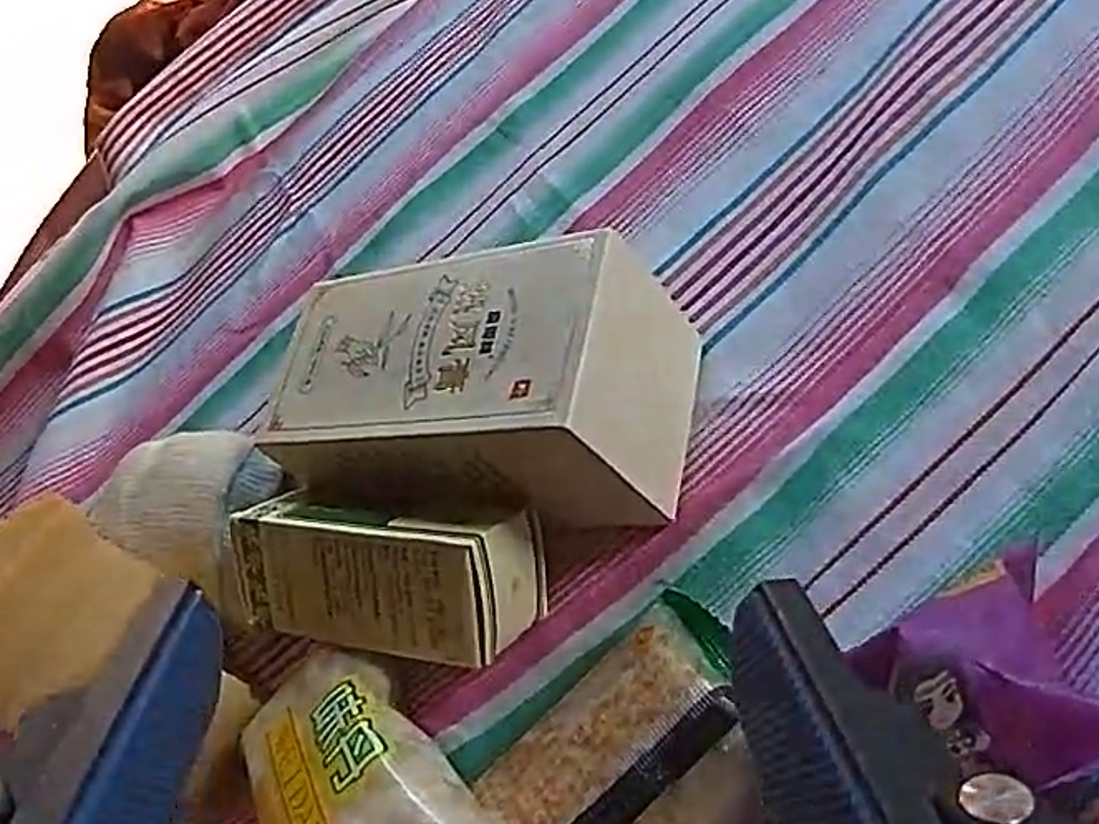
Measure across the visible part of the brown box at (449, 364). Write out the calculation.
True span ≈ 10.6 cm
Edges: (289, 349), (695, 389)
Apparent span = √((695 − 289)² + (389 − 349)²) = 408 px
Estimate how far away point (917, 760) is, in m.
0.078
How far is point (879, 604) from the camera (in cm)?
19.2
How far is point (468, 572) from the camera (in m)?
0.216
